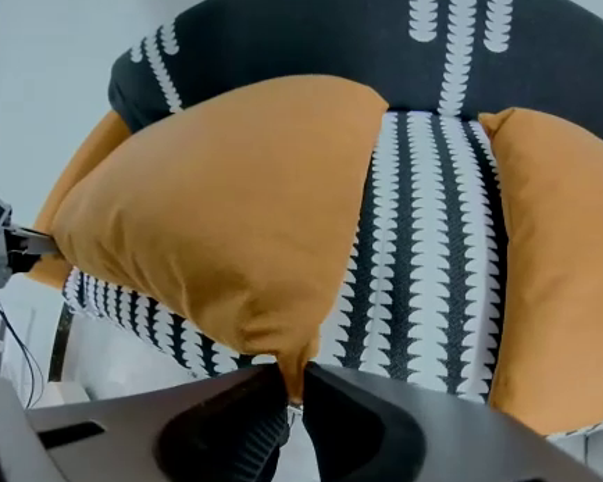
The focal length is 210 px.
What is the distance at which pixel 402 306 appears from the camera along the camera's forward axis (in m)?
0.208

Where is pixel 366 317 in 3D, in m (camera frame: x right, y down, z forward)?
(0.071, 0.083, 0.215)

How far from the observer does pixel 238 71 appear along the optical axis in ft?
1.214

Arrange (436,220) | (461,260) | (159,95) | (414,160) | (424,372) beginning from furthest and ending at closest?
1. (159,95)
2. (414,160)
3. (436,220)
4. (461,260)
5. (424,372)

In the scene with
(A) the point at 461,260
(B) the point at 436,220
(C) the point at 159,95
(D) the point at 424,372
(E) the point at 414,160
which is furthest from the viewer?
(C) the point at 159,95

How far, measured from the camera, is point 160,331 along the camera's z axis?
27.7 cm

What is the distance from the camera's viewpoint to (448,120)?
1.095 feet

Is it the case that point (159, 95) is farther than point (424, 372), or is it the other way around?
point (159, 95)

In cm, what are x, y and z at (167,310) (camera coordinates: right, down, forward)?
(-20.8, 10.5, 27.9)

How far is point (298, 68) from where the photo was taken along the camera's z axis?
347mm

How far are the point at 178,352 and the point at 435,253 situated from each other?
38.0 cm

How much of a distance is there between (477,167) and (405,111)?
186 millimetres

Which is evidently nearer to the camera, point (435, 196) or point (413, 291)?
point (413, 291)

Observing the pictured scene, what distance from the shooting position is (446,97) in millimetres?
309

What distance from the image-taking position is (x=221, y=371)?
0.235m

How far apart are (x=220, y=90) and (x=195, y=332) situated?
499 millimetres

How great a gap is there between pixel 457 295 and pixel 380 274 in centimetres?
9.0

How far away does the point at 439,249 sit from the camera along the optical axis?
0.726 ft

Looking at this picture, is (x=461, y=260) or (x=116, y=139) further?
(x=116, y=139)

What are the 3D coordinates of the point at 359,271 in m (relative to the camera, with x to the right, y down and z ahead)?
(0.068, 0.036, 0.241)

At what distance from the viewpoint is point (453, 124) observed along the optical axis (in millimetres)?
325

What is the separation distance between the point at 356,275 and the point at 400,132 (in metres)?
0.283

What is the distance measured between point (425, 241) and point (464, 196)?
0.302 ft
